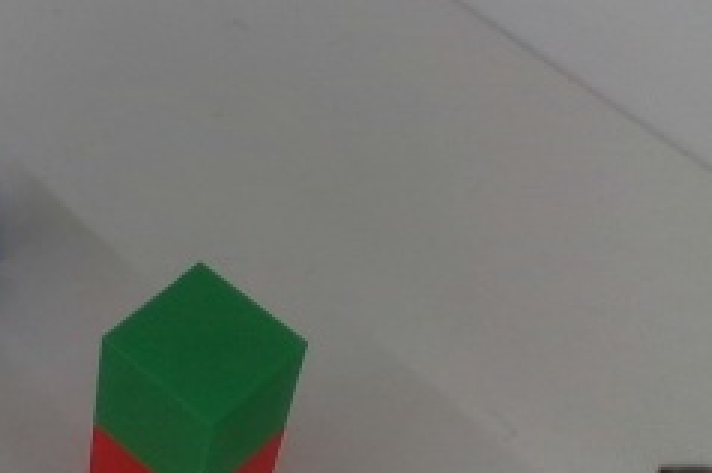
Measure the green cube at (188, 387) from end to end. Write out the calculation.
Physical size: about 6.6 cm
Opposite edges: (133, 452), (258, 307)
Apparent size = sqrt((258 - 133)^2 + (452 - 307)^2) = 191 px
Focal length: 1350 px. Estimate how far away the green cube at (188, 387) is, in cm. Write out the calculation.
Distance from the camera = focal length * physical size / apparent size = 1350 * 6.6 / 191 = 46.6 cm
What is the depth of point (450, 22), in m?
0.732
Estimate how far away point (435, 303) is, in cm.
60.0
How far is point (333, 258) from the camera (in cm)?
61.2
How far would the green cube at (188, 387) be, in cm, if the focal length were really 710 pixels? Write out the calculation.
Distance from the camera = focal length * physical size / apparent size = 710 * 6.6 / 191 = 24.5 cm
